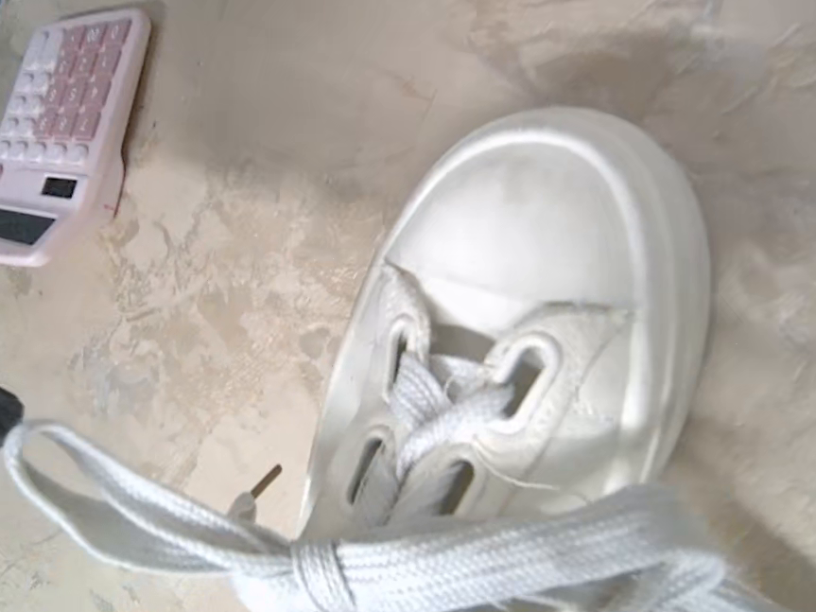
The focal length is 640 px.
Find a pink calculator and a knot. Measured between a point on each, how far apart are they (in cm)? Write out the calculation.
Pink calculator: at (51, 183), depth ≈ 35.2 cm
Knot: at (321, 582), depth ≈ 14.8 cm
Difference in the image plane ≈ 19.2 cm
Depth difference = 35.2 - 14.8 = 20.4 cm
Distance = √(difference in the image plane² + depth difference²) = √(19.2² + 20.4²) = 28.0 cm
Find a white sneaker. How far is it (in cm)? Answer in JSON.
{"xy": [492, 531], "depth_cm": 13.8}
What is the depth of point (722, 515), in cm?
17.1
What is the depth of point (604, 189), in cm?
15.3
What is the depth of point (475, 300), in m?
0.17
